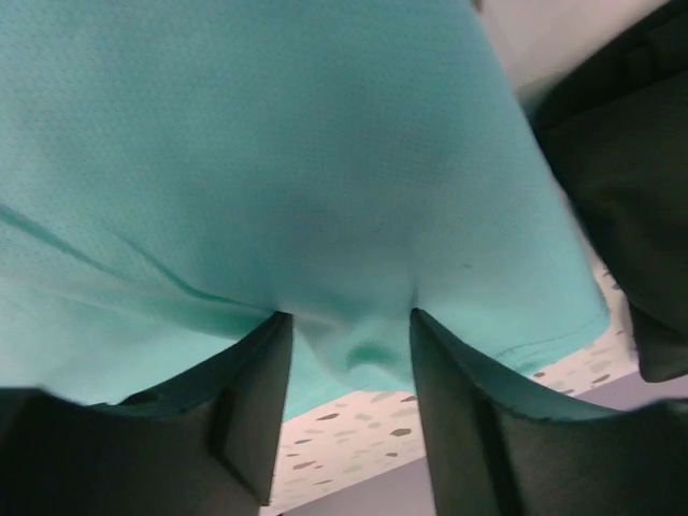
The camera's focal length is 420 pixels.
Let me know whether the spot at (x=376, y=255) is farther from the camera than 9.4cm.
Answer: yes
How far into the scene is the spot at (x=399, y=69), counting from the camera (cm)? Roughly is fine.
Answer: 8cm
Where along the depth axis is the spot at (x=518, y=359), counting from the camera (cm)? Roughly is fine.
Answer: 18cm
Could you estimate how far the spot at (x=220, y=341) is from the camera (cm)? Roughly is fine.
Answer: 15cm
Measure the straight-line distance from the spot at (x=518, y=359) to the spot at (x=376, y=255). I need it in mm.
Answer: 98mm
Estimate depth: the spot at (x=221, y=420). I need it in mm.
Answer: 70mm
